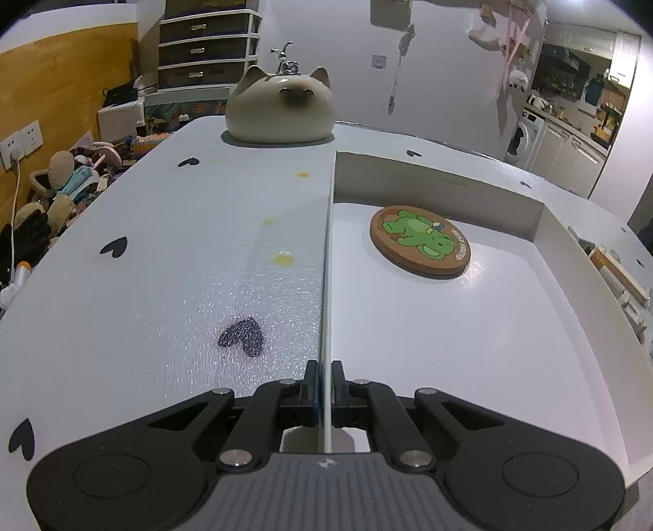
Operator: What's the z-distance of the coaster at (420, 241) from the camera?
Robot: 25.7 cm
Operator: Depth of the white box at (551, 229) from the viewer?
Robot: 28.6 cm
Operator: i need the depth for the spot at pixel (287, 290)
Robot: 21.3 cm
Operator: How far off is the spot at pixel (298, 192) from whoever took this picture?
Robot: 31.2 cm
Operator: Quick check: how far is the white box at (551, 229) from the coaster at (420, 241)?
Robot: 19.2 cm
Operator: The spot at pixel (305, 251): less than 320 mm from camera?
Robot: Yep
